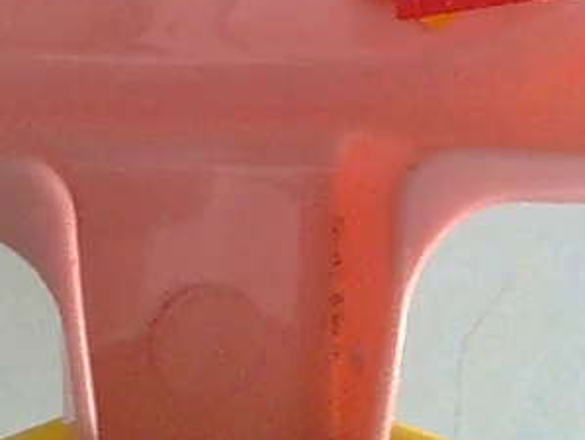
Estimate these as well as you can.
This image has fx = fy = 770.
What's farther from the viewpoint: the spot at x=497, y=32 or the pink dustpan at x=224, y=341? spot at x=497, y=32
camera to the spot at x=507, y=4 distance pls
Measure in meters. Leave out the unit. 0.089
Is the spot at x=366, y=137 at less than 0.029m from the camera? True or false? false
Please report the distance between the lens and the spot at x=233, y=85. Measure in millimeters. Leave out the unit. 79
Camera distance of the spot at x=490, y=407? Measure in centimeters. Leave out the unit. 20.3
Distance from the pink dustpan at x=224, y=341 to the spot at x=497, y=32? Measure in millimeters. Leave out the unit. 49
